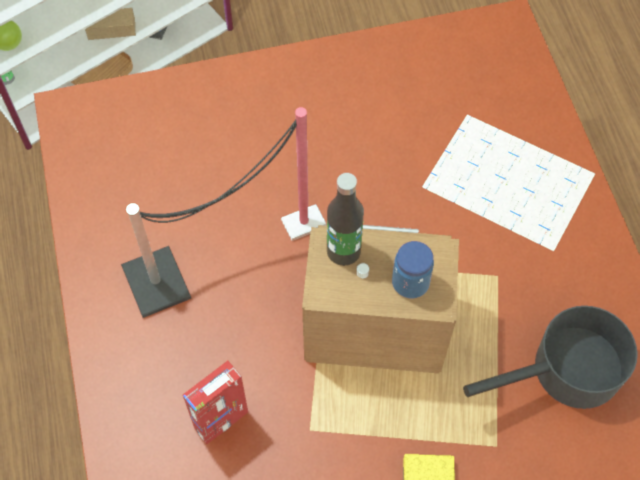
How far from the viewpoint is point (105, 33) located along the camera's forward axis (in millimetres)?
2890

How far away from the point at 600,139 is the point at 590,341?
3.752 feet

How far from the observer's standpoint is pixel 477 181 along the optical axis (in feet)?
6.991

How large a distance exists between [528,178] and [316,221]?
457 millimetres

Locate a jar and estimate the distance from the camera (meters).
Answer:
(412, 269), 1.655 meters

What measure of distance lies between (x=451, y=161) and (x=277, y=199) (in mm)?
377

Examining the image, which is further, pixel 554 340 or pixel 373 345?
pixel 554 340

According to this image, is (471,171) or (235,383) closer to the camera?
(235,383)

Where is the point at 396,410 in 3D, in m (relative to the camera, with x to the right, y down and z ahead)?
(0.142, 0.316, 1.896)

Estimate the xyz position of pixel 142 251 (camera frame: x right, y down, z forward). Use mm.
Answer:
(-327, 21, 1881)

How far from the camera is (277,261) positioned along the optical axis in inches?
80.43

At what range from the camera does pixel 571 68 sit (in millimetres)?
3072

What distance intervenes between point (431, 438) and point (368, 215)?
48.1 cm

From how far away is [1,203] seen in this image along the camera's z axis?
2850 mm

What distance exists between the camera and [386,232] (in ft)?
5.937

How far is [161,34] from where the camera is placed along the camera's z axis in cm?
309.6

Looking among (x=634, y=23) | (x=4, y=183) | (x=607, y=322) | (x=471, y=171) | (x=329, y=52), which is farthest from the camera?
(x=634, y=23)

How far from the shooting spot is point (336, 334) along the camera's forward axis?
5.938 feet
